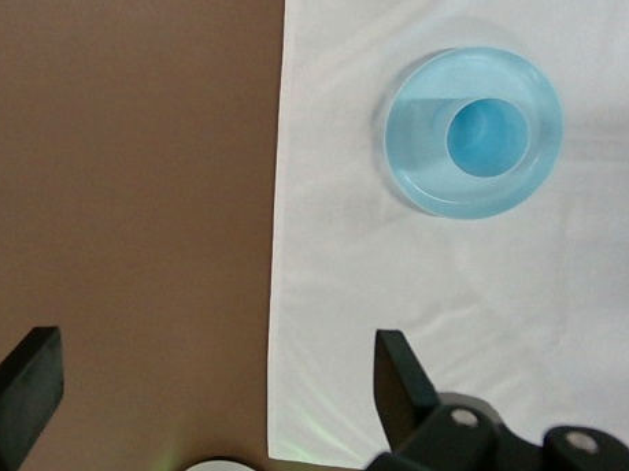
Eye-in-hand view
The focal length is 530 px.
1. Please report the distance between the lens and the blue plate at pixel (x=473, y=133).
21 in
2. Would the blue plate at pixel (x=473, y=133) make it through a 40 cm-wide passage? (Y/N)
Y
